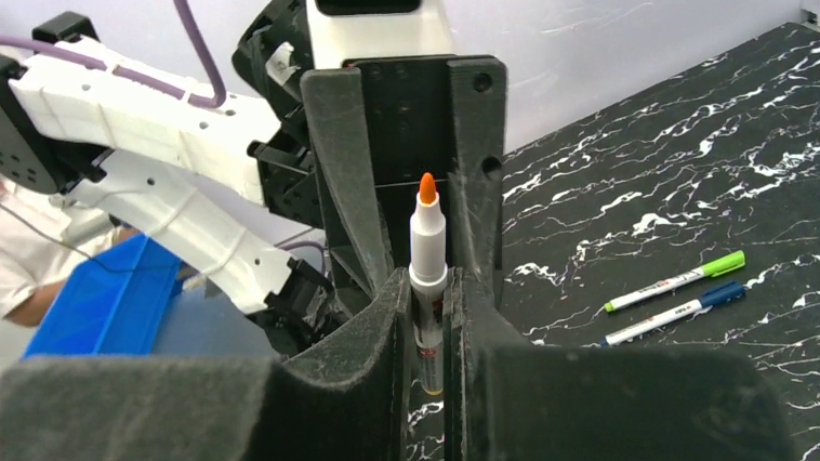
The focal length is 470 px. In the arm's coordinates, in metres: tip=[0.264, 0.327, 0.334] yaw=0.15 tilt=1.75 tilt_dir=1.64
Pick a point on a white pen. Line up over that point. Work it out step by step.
White pen: pixel (426, 273)
Going straight down, the gripper lands: below the image
Error right in the image ≈ 0.007 m
Error up in the image ≈ -0.017 m (measured in the arm's xy plane; from this camera angle, the point appears above the landing spot)
Image right, in the arm's axes = (cos(yaw), sin(yaw)) = (cos(0.15), sin(0.15)) = (0.989, 0.149)
Image up, in the arm's axes = (-sin(yaw), cos(yaw)) = (-0.149, 0.989)
Move = error right × image right + error up × image up = 0.007 × (0.989, 0.149) + (-0.017) × (-0.149, 0.989) = (0.009, -0.016) m
Goal = tip + move = (0.264, 0.327) + (0.009, -0.016) = (0.273, 0.311) m
Length of the move = √(0.009² + (-0.016)²) = 0.018 m
Lined up to begin with (within 0.02 m)? 0.018 < 0.02, so yes
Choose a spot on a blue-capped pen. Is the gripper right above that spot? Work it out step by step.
Blue-capped pen: pixel (675, 313)
Going straight down, the gripper lands: below the image
Error right in the image ≈ 0.107 m
Error up in the image ≈ 0.177 m
Image right, in the arm's axes = (cos(yaw), sin(yaw)) = (cos(0.15), sin(0.15)) = (0.989, 0.149)
Image up, in the arm's axes = (-sin(yaw), cos(yaw)) = (-0.149, 0.989)
Move = error right × image right + error up × image up = 0.107 × (0.989, 0.149) + 0.177 × (-0.149, 0.989) = (0.079, 0.191) m
Goal = tip + move = (0.264, 0.327) + (0.079, 0.191) = (0.343, 0.518) m
Length of the move = √(0.079² + 0.191²) = 0.207 m
Lined up (within 0.02 m)? 0.207 ≥ 0.02, so no
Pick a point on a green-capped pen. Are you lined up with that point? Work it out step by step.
Green-capped pen: pixel (675, 280)
Going straight down, the gripper lands: below the image
Error right in the image ≈ 0.120 m
Error up in the image ≈ 0.212 m
Image right, in the arm's axes = (cos(yaw), sin(yaw)) = (cos(0.15), sin(0.15)) = (0.989, 0.149)
Image up, in the arm's axes = (-sin(yaw), cos(yaw)) = (-0.149, 0.989)
Move = error right × image right + error up × image up = 0.120 × (0.989, 0.149) + 0.212 × (-0.149, 0.989) = (0.087, 0.228) m
Goal = tip + move = (0.264, 0.327) + (0.087, 0.228) = (0.351, 0.555) m
Length of the move = √(0.087² + 0.228²) = 0.244 m
Lined up (within 0.02 m)? 0.244 ≥ 0.02, so no
